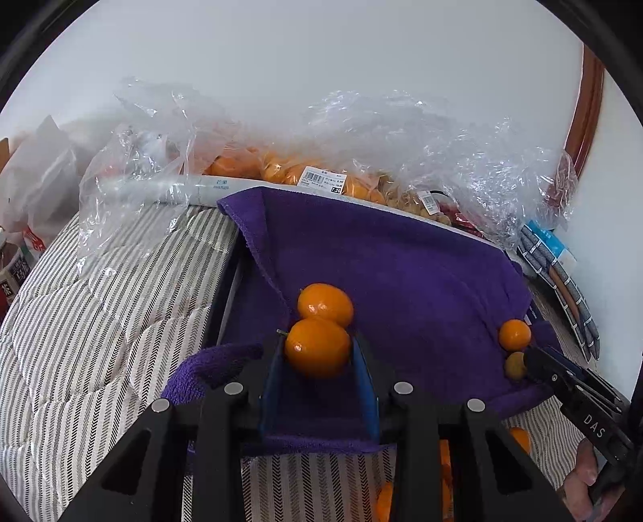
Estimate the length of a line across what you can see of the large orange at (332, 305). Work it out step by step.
True span ~ 3.5 cm
Opposite edges: (299, 297), (353, 310)
Span in the image = sqrt((353 - 299)**2 + (310 - 297)**2) = 56 px
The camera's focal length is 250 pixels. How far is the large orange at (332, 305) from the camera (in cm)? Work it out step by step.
Depth = focal length * true span / span in the image = 250 * 3.5 / 56 = 15.6 cm
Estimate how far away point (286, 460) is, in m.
0.10
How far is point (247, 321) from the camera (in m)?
0.15
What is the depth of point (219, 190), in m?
0.23
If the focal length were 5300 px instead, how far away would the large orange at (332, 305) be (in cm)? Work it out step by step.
Depth = focal length * true span / span in the image = 5300 * 3.5 / 56 = 331.2 cm
